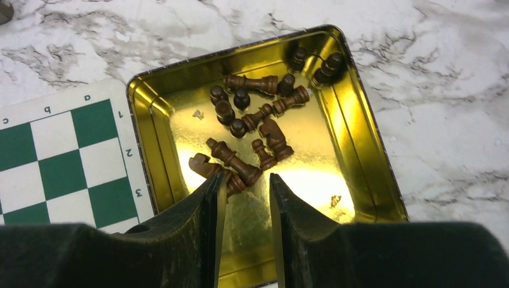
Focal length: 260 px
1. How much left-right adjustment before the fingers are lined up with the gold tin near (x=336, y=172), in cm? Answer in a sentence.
Laterally, the gold tin lies away from the gripper tips by 7.9 cm to the right.
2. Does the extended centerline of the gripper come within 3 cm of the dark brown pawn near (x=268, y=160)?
No.
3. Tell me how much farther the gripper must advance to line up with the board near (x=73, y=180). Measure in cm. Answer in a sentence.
For the fingertips to be even with the board, the arm must advance 4.3 cm.
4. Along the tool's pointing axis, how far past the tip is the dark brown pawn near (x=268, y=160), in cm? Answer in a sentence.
Depth-wise, along the approach, the dark brown pawn near (x=268, y=160) lies in front of the fingers by 5.2 cm.
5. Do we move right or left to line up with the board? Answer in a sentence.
From the hand's current position, the board is to the left.
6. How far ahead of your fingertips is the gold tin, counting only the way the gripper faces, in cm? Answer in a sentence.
Measured along the approach axis, the fingertips are short of the gold tin by 5.2 cm.
